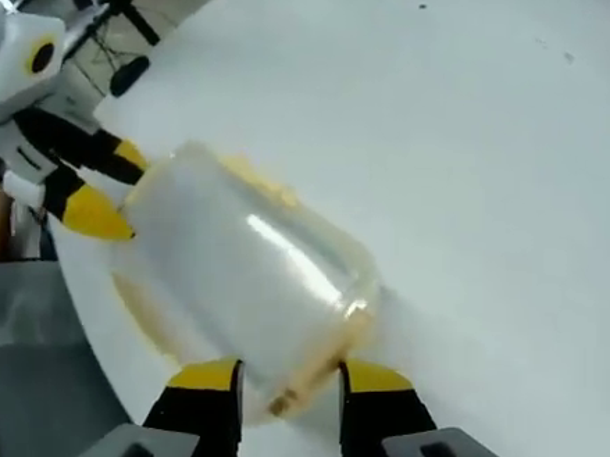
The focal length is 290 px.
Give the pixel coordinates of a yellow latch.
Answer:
[303,388]

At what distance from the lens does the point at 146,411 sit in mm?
207

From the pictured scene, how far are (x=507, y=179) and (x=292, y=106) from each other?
215 mm

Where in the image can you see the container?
(241, 277)

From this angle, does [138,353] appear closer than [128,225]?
No

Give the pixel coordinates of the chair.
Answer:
[18,339]

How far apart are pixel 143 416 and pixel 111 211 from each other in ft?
0.655

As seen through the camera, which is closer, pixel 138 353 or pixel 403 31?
pixel 138 353

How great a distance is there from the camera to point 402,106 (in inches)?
9.67

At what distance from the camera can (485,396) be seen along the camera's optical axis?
0.147 meters

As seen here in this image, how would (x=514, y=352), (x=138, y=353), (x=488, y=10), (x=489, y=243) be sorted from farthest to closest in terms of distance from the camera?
(x=488, y=10), (x=138, y=353), (x=489, y=243), (x=514, y=352)

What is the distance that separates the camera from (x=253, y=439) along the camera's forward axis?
0.179m

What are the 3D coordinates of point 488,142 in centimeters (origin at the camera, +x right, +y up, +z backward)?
(15.8, 7.2, -20.9)

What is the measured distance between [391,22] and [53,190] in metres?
0.394

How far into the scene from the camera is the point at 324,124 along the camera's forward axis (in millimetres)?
262

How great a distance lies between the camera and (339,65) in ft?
0.944

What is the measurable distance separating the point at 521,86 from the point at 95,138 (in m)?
0.396

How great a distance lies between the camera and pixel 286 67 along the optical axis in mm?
311

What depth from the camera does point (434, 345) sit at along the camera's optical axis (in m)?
0.172

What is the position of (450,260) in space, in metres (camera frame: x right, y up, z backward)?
(0.103, -0.023, -0.188)
